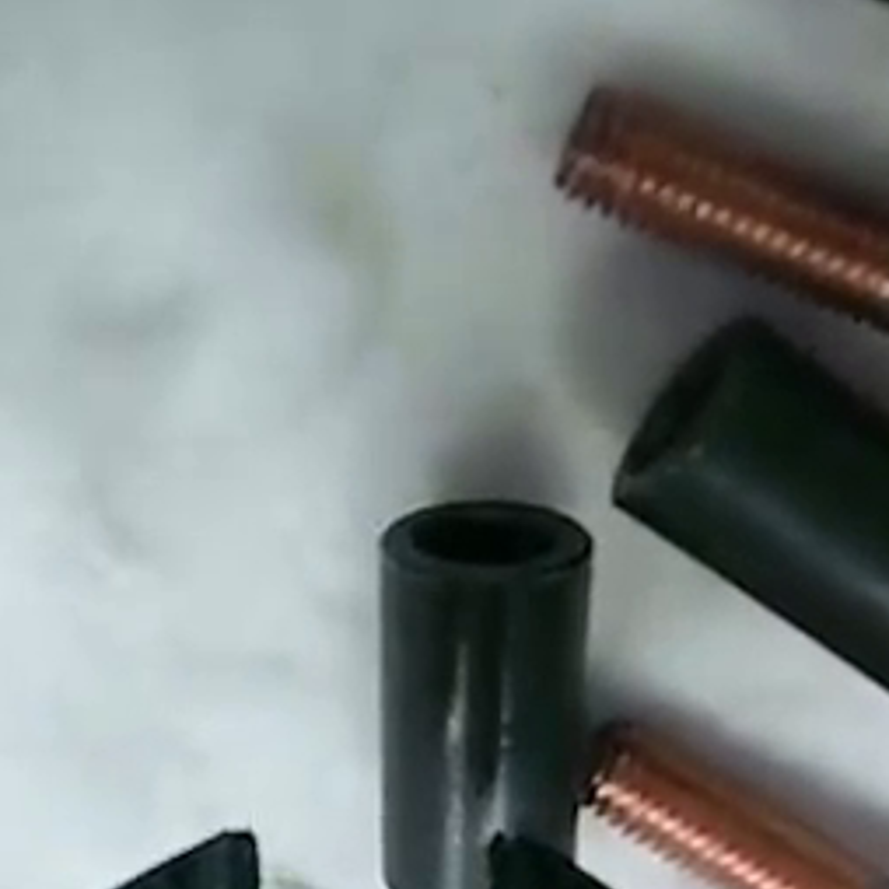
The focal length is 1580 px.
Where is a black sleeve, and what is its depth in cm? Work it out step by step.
Pixel: (484, 705)
Edges: (379, 714), (582, 714)
Apparent size = 582 - 379 = 203 px
Actual size ≈ 1.7 cm
Distance from the camera = focal length × actual size / apparent size = 1580 × 1.7 / 203 = 13.2 cm
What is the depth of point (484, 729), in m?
0.131
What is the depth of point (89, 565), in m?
0.143
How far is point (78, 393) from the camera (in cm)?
13.6
